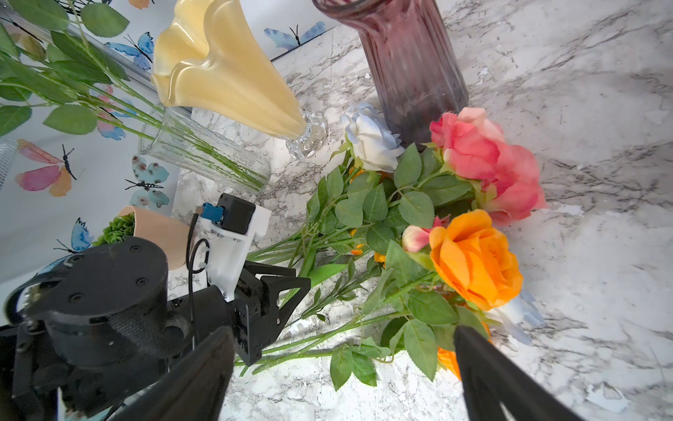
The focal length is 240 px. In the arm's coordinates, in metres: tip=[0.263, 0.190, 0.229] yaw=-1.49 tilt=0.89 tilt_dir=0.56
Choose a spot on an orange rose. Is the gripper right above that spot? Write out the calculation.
Orange rose: at (475, 262)
Spot straight below the gripper: (423, 311)
Offset right in the picture ≈ 0.051 m
Offset up in the picture ≈ 0.038 m
Picture right, in the arm's axes = (cos(yaw), sin(yaw)) = (cos(-1.49), sin(-1.49)) = (0.081, -0.997)
Picture up, in the arm's axes = (-sin(yaw), cos(yaw)) = (0.997, 0.081)
Move = offset right × picture right + offset up × picture up = 0.051 × (0.081, -0.997) + 0.038 × (0.997, 0.081) = (0.042, -0.048) m
Target = tip + move = (0.263, 0.190) + (0.042, -0.048) = (0.305, 0.142) m
Distance to move = √(0.042² + (-0.048)²) = 0.064 m
Lined up (within 0.02 m)? 0.064 ≥ 0.02, so no
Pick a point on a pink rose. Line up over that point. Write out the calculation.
Pink rose: at (480, 156)
Spot straight below the gripper: (423, 311)
Offset right in the picture ≈ 0.067 m
Offset up in the picture ≈ 0.125 m
Picture right, in the arm's axes = (cos(yaw), sin(yaw)) = (cos(-1.49), sin(-1.49)) = (0.081, -0.997)
Picture up, in the arm's axes = (-sin(yaw), cos(yaw)) = (0.997, 0.081)
Move = offset right × picture right + offset up × picture up = 0.067 × (0.081, -0.997) + 0.125 × (0.997, 0.081) = (0.130, -0.057) m
Target = tip + move = (0.263, 0.190) + (0.130, -0.057) = (0.393, 0.133) m
Distance to move = √(0.130² + (-0.057)²) = 0.142 m
Already lined up (within 0.02 m)? 0.142 ≥ 0.02, so no
